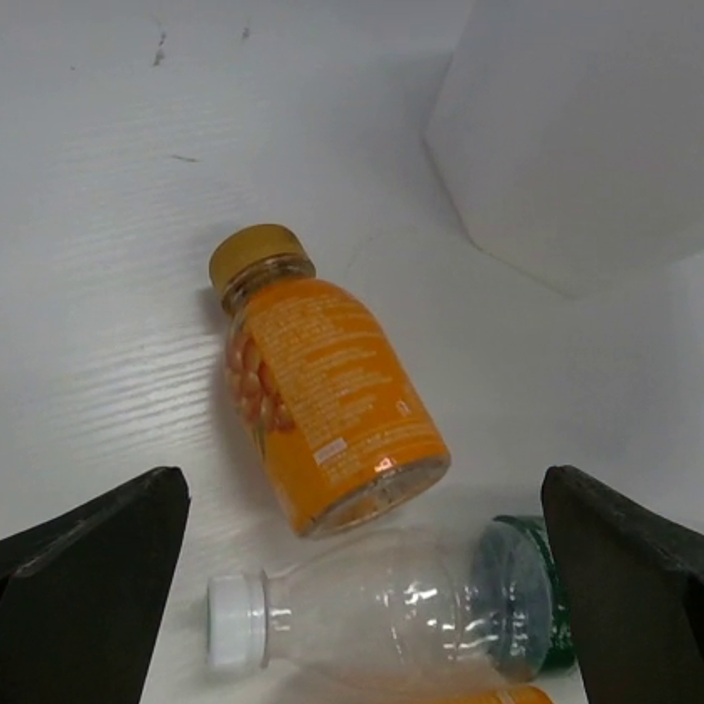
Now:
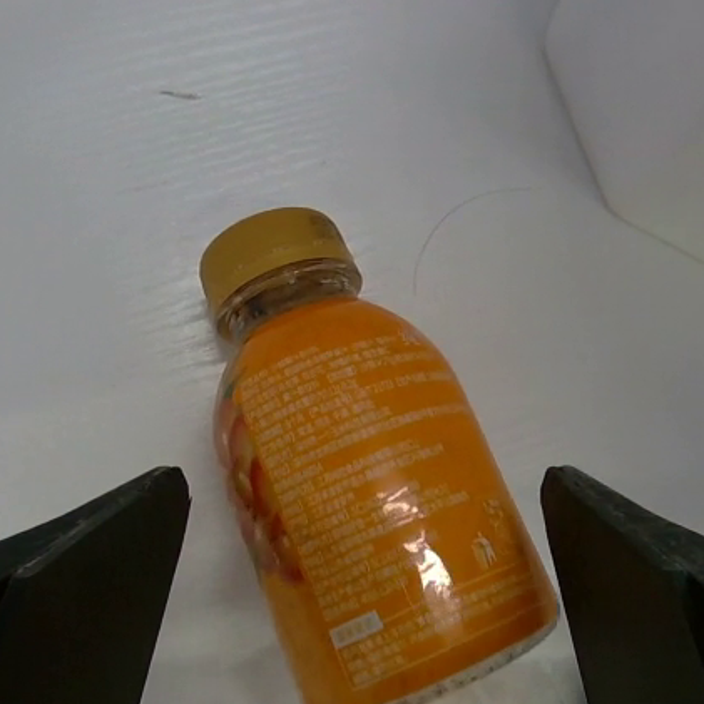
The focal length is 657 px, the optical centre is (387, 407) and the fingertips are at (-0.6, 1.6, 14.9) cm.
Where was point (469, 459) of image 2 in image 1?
[390, 361]
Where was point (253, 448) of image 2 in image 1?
[260, 355]
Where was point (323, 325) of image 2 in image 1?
[297, 288]
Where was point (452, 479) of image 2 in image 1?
[382, 369]
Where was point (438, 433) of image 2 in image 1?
[372, 345]
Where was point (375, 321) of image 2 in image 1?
[329, 286]
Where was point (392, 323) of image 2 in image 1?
[339, 288]
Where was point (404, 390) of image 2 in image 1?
[351, 320]
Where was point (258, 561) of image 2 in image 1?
[261, 430]
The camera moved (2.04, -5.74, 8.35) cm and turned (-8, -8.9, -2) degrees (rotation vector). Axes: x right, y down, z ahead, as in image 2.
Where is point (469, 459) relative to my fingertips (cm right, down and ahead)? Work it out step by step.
Match in image 1: (390, 361)
Lens distortion: small
Without the rotation = (390, 361) rotated by (8, 8.9, 2) degrees = (498, 268)
Disparity in y = 268 − 459 = -191 px
Pixels from centre = 268 − 407 = -139 px
Depth = (focal length × move down − pixels from centre × move ahead) / disparity = (657 × (-5.74) − (-139) × 8.35) / (-191) = (-3771.18 − (-1160.65)) / (-191) = -2610.53 / (-191) = 13.7 cm
Right of the camera = (x − centre x) × depth / focal length = (469 − 387) × 13.7 / 657 = 1.7 cm
Down from the camera = (y − centre y) × depth / focal length = (459 − 407) × 13.7 / 657 = 1.1 cm
Offset = (right, down, depth) − fingertips = (1.7, 1.1, 13.7) − (-0.6, 1.6, 14.9) = (2.3, -0.5, -1.2) cm
Between the fingers? maybe
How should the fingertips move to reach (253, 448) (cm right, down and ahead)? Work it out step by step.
Match in image 1: (260, 355)
Lens distortion: small
Without the rotation = (260, 355) rotated by (8, 8.9, 2) degrees = (366, 260)
Disparity in y = 260 − 448 = -188 px
Pixels from centre = 260 − 407 = -147 px
Depth = (focal length × move down − pixels from centre × move ahead) / disparity = (657 × (-5.74) − (-147) × 8.35) / (-188) = (-3771.18 − (-1227.45)) / (-188) = -2543.73 / (-188) = 13.5 cm
Right of the camera = (x − centre x) × depth / focal length = (253 − 387) × 13.5 / 657 = -2.8 cm
Down from the camera = (y − centre y) × depth / focal length = (448 − 407) × 13.5 / 657 = 0.8 cm
Offset = (right, down, depth) − fingertips = (-2.8, 0.8, 13.5) − (-0.6, 1.6, 14.9) = (-2.2, -0.8, -1.4) cm
Between the fingers? maybe
